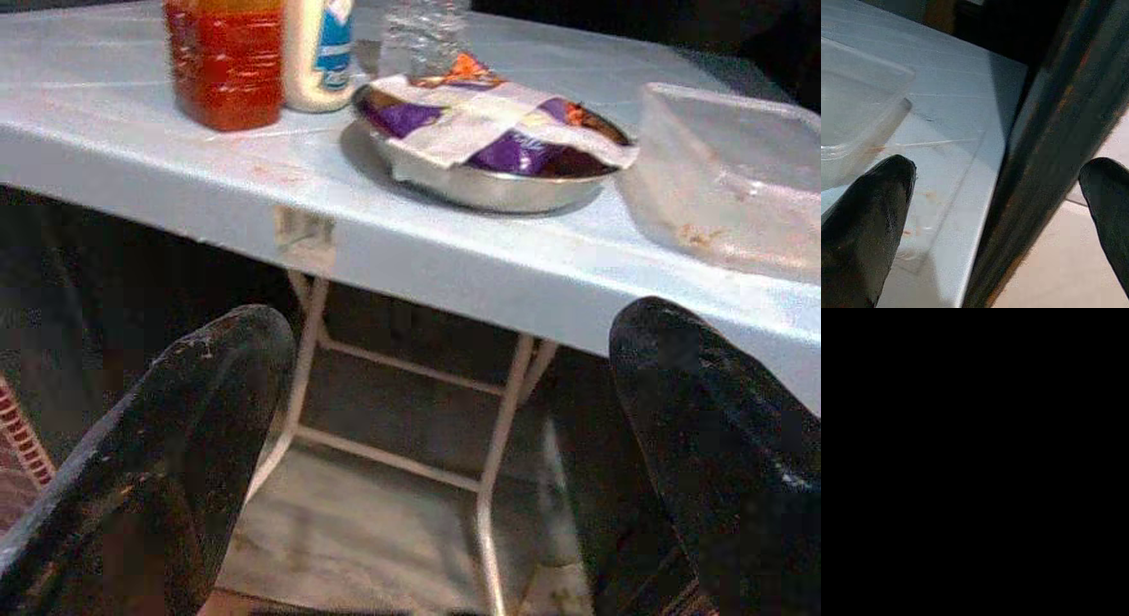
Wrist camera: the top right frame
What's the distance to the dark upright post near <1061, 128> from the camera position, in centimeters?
Maybe 19.4 cm.
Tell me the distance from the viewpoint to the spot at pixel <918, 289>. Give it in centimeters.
Looks like 13.3 cm.
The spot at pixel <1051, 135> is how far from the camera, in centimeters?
The spot at pixel <1051, 135> sits about 20.1 cm away.
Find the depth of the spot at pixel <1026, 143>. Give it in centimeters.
Around 23.5 cm.
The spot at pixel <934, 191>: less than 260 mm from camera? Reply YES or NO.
YES
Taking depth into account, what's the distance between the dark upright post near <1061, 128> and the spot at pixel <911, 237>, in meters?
About 0.129 m apart.
